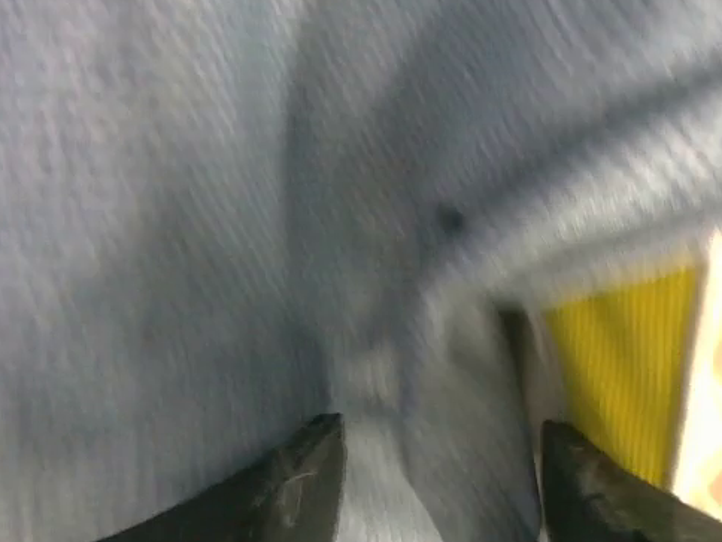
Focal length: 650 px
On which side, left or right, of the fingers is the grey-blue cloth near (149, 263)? left
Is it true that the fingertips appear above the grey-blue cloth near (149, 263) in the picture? no
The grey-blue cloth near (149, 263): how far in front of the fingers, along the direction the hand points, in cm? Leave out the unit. 1.0
